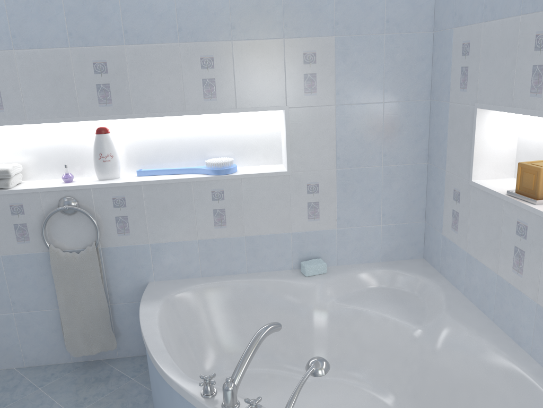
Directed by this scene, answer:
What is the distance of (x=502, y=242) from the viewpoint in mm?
1890

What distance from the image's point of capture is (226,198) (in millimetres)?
2475

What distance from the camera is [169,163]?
102 inches

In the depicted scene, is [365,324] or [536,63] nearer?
[536,63]

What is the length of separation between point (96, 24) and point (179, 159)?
2.54 ft

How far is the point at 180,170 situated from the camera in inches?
98.9

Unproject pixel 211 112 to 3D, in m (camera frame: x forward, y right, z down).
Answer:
(2.34, -0.30, -0.46)

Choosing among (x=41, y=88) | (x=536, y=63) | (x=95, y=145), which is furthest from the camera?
(x=95, y=145)

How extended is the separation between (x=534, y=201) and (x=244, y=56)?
4.67 feet

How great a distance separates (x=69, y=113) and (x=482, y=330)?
2113mm

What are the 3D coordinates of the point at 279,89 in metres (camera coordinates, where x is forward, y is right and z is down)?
(2.35, 0.04, -0.57)

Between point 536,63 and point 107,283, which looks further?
point 107,283

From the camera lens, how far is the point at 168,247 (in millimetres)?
2514

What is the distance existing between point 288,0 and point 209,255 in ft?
4.43

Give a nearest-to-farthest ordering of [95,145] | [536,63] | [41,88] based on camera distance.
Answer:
[536,63] → [41,88] → [95,145]

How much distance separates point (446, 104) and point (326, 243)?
3.09 ft

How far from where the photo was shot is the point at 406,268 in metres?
2.57

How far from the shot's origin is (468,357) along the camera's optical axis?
189 centimetres

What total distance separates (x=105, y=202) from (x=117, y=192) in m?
0.09

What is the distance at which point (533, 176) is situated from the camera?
1.73m

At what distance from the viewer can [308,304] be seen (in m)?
2.42

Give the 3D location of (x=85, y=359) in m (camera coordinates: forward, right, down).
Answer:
(2.64, -1.04, 0.87)
